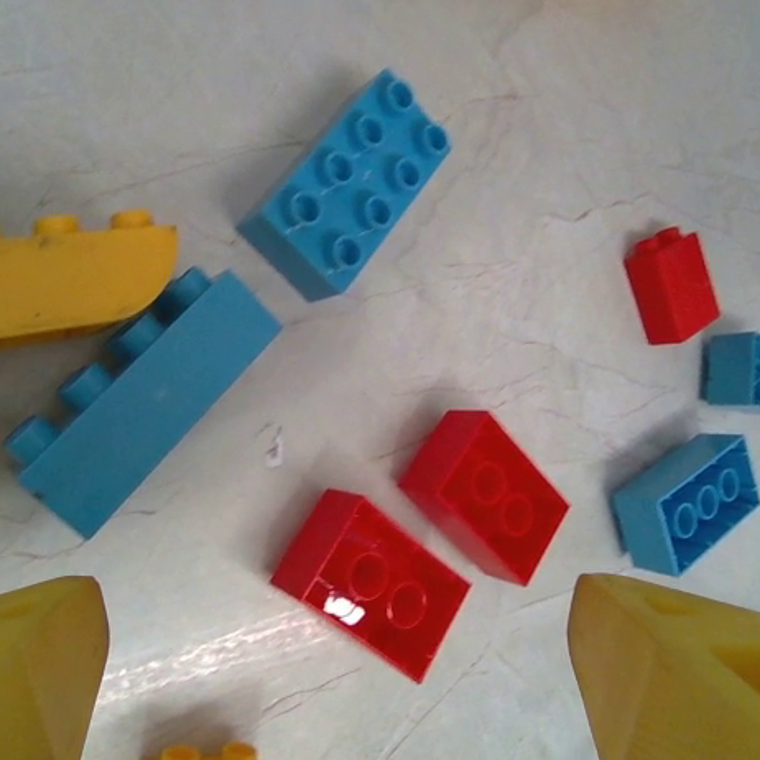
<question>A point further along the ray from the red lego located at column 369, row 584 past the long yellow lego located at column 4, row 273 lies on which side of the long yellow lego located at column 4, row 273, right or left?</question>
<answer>left</answer>
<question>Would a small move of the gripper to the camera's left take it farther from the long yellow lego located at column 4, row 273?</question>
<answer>no</answer>
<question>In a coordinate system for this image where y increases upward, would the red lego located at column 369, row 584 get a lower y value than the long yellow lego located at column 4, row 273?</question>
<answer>yes</answer>
